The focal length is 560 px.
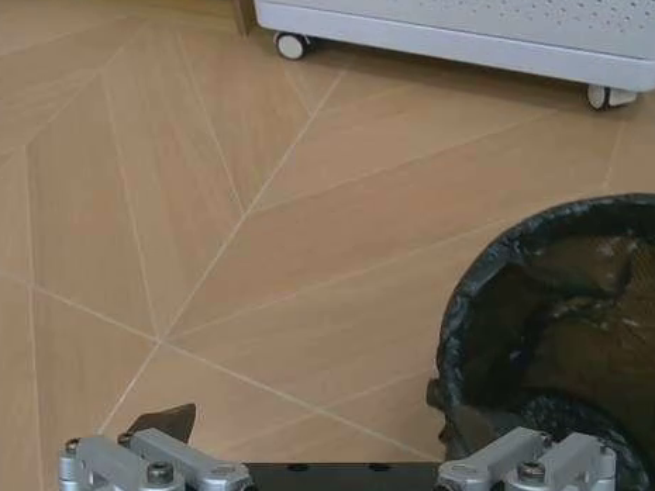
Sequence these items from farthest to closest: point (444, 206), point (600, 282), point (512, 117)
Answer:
point (512, 117) > point (444, 206) > point (600, 282)

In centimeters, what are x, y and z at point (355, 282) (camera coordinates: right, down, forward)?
(3.2, 4.3, 64.8)

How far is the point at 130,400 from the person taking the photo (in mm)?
580

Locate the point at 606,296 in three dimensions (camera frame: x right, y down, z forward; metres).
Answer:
(0.192, 0.036, 0.391)

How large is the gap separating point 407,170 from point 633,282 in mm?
398

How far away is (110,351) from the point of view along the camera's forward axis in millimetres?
620

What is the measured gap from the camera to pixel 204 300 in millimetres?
651

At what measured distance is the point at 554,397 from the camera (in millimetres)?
470

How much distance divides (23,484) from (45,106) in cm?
62.2

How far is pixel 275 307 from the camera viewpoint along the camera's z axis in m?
0.64

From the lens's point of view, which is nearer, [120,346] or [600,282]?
[600,282]

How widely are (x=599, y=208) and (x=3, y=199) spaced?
0.77 metres

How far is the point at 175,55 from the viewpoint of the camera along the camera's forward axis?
95.1 centimetres

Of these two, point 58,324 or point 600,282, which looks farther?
point 58,324

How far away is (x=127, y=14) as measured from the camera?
1.04 m

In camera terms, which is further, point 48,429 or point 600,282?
point 48,429

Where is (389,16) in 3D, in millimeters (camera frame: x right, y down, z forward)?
(82, -305, 770)

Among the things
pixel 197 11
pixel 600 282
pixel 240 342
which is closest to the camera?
pixel 600 282

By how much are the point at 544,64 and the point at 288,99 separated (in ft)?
1.16

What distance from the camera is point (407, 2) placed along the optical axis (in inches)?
29.29

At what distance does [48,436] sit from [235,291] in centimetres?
25.7

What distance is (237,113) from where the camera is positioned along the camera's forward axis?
2.783 ft

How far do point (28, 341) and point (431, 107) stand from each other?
24.25 inches
